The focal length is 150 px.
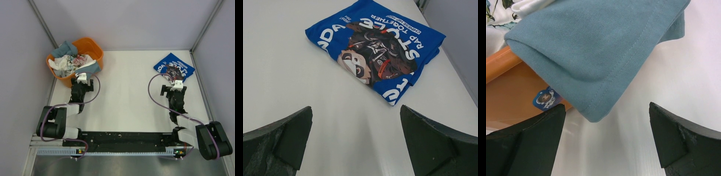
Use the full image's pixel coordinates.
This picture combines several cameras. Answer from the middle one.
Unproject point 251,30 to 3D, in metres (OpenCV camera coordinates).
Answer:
(-0.253, -0.133, 0.339)

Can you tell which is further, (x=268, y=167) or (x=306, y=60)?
(x=306, y=60)

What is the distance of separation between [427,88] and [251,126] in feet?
1.04

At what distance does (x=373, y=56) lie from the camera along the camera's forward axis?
0.28 metres

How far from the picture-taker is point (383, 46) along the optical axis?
11.74 inches

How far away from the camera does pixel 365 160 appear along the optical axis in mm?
211

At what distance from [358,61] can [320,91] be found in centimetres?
9.0

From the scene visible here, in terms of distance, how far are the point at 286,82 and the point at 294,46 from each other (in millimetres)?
96

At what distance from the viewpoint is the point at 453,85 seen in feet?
1.00

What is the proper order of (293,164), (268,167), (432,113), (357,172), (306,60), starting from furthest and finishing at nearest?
1. (306,60)
2. (432,113)
3. (357,172)
4. (293,164)
5. (268,167)

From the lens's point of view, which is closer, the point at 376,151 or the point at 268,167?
the point at 268,167

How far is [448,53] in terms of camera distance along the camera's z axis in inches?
15.45

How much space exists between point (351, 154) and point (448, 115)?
18.7 cm

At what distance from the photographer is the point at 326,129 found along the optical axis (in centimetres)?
23.0

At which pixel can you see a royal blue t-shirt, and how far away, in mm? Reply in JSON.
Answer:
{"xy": [376, 47], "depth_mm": 292}

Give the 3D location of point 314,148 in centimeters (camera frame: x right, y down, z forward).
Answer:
(-6.8, 8.9, 21.4)

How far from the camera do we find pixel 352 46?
0.29m

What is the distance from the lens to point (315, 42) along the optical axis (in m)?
0.31
